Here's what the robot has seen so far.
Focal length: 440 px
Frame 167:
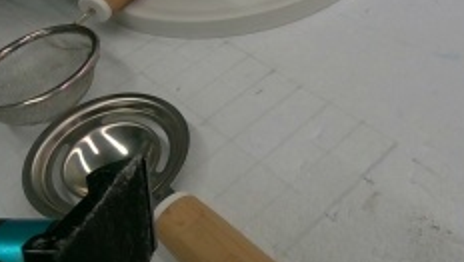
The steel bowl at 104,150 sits 201 mm from the camera.
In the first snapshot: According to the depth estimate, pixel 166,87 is 239 mm from the camera.
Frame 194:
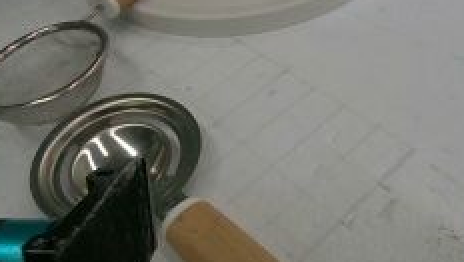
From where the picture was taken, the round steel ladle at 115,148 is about 196 mm away.
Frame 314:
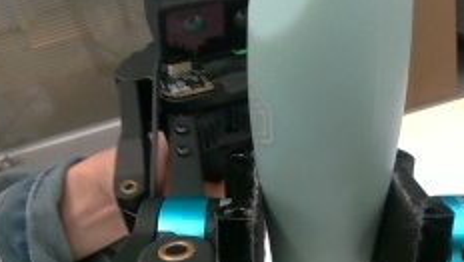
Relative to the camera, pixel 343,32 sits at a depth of 64 mm.
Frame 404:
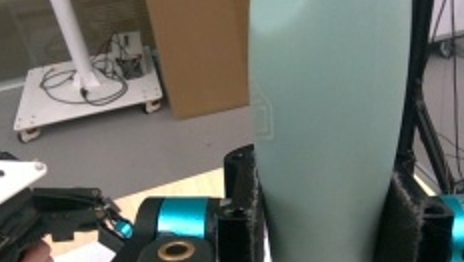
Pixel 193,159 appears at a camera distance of 1778 mm.
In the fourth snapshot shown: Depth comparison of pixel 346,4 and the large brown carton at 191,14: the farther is the large brown carton at 191,14.
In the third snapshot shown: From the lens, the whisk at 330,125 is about 70 mm away.
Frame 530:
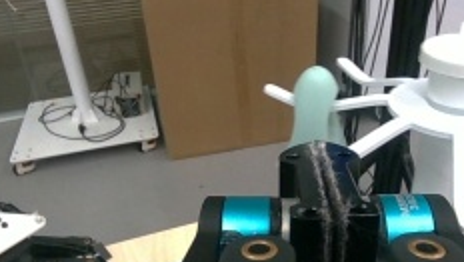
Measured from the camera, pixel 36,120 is 2358 mm away.
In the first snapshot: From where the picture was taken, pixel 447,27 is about 232 mm away.
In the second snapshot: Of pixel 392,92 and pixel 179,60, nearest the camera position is pixel 392,92.
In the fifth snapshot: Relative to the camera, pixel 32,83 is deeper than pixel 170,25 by 725 mm.
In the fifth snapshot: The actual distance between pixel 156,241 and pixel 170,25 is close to 1255 mm.
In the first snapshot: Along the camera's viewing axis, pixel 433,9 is 244 mm out.
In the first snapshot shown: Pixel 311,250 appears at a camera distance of 160 mm.
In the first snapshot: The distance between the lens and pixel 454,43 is 222 mm.
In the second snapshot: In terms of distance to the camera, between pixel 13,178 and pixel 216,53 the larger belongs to pixel 216,53.
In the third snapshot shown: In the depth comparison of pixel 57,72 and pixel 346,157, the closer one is pixel 346,157.
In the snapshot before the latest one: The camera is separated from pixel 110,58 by 2388 mm.
